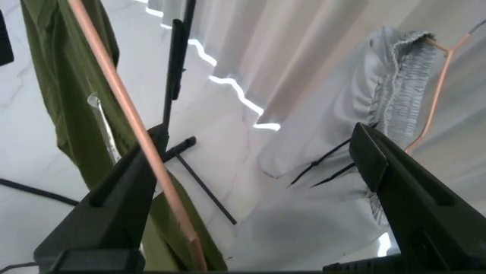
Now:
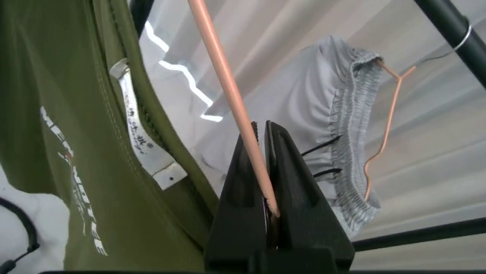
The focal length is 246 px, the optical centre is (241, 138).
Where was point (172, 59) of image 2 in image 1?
[221, 73]
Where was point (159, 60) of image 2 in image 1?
[209, 76]
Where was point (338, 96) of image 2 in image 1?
[381, 83]
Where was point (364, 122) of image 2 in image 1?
[413, 110]
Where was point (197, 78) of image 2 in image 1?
[245, 89]
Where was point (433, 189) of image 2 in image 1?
out of view
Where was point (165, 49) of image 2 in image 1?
[213, 64]
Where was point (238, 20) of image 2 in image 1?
[279, 24]
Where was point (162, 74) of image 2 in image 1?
[215, 89]
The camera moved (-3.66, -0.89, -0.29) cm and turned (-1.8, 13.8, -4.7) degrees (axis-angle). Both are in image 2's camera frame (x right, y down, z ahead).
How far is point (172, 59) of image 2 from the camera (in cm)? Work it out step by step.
Match in image 1: (221, 73)
Lens distortion: small
Corrected for the turn = (221, 73) rotated by (1.8, -13.8, 4.7) degrees = (165, 57)
Shift in x = 165 - 172 = -7 px, too small to triangulate
Depth ≈ 143.3 cm
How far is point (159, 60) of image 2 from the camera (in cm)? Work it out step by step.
Match in image 1: (209, 76)
Lens distortion: small
Corrected for the turn = (209, 76) rotated by (1.8, -13.8, 4.7) degrees = (151, 58)
Shift in x = 151 - 159 = -8 px, too small to triangulate
Depth ≈ 144.5 cm
